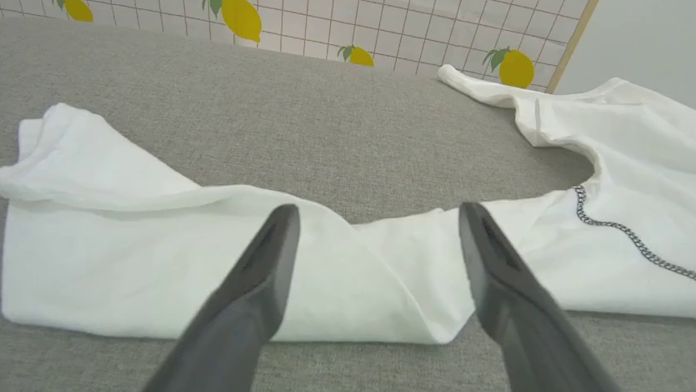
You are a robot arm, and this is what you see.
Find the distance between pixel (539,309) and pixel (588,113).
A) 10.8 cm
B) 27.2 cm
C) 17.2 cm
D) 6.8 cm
B
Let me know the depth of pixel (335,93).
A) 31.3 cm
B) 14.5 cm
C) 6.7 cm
A
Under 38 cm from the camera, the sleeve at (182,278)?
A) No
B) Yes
B
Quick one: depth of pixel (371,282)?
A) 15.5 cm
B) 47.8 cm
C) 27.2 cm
A
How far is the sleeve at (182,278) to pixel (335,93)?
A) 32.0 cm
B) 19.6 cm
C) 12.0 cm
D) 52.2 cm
B
